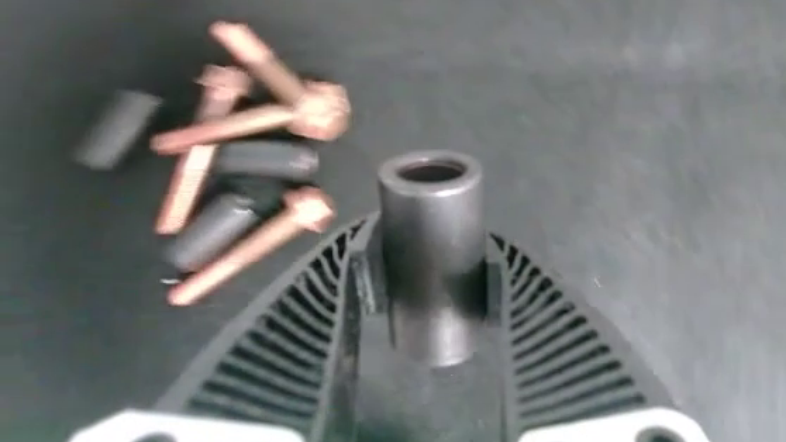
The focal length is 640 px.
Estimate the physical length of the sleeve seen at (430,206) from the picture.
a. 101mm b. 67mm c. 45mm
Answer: c
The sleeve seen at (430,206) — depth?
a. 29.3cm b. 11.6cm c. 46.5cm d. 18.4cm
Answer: b
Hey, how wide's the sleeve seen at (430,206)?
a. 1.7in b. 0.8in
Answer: b
